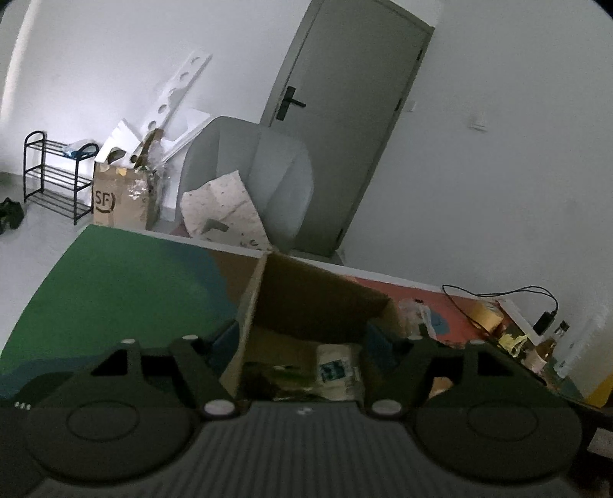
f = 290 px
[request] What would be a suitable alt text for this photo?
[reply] A gripper's view of an open cardboard box with items inside, on a table in a white-walled room.
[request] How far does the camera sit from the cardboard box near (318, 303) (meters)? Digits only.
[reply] 0.33
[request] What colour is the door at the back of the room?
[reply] The door is grey.
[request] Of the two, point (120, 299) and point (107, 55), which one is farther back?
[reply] point (107, 55)
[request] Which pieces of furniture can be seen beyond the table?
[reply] A chair and a small rack
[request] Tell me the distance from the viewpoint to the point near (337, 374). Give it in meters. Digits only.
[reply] 0.28
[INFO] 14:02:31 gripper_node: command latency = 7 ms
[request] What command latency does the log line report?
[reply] 7 ms
